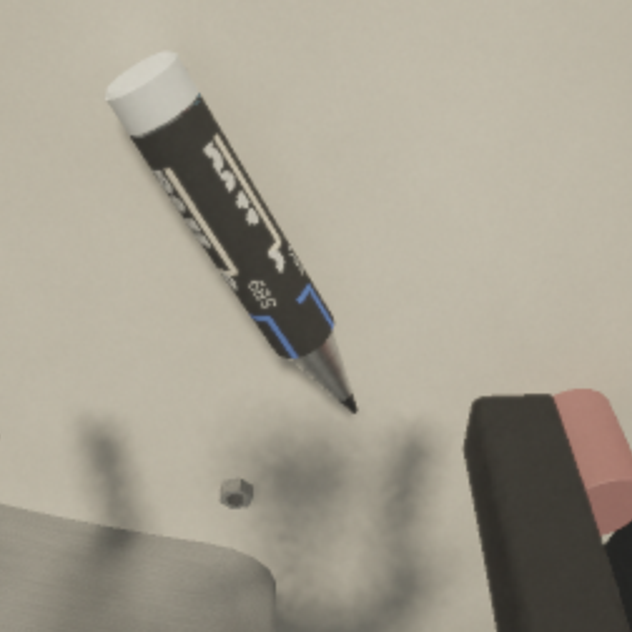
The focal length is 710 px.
- Find the distance between the cylinder at <603, 457> and the marker at <229, 214>. I need it in cm.
- approximately 11.8 centimeters
- Find the distance between the nut at <237, 492> and the spot at pixel <116, 274>. I need it in cm.
- approximately 8.4 centimeters
- Find the distance between the spot at pixel <209, 176> and the spot at pixel <48, 48>. I need it in cm.
- approximately 4.4 centimeters
- Find the distance between the spot at pixel <525, 174> and the spot at pixel <435, 507>. I need it in cm.
- approximately 12.6 centimeters
- Find the distance between the spot at pixel <41, 337> and the spot at pixel <166, 169>. I need it in cm.
- approximately 7.3 centimeters
- Work out how far the nut at <237, 492> is from the camera's viewpoint. I need it in cm.
- approximately 21.4 centimeters
- In this picture, how far from the camera is the spot at pixel <166, 169> (cm)?
- approximately 13.2 centimeters
- Say the depth of the cylinder at <603, 457>. I need it in cm.
- approximately 17.8 centimeters
